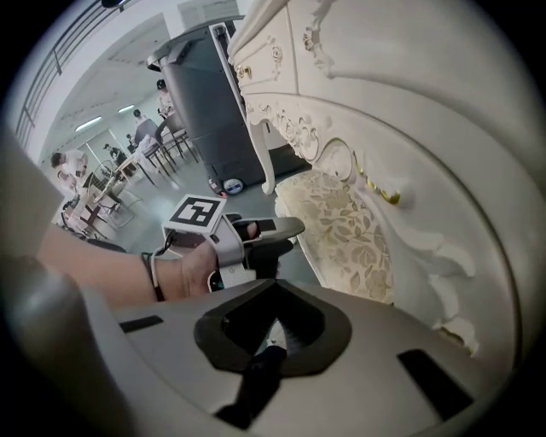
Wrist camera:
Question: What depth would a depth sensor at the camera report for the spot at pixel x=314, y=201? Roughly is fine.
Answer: 10 inches

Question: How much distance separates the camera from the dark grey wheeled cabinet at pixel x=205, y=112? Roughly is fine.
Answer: 20 inches

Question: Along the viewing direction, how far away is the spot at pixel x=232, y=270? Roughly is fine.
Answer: 5 inches

